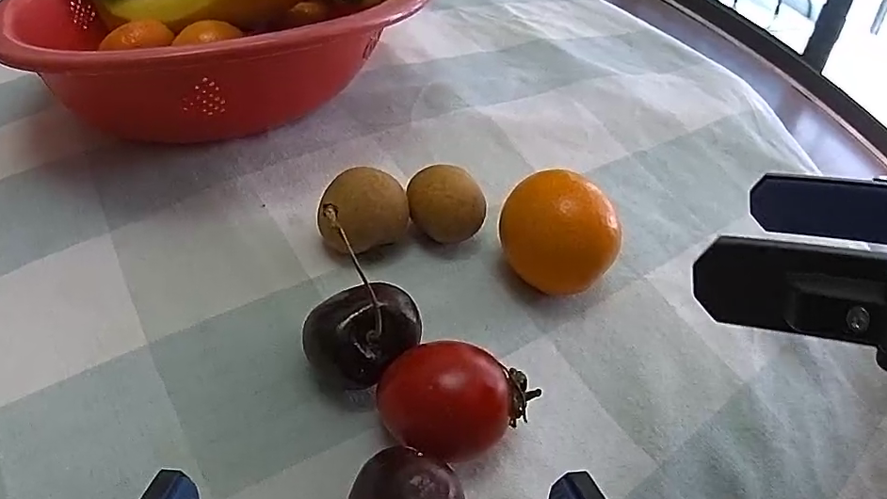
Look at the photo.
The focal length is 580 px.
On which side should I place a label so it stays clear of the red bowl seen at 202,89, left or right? Right.
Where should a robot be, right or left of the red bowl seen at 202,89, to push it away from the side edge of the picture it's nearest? Left.
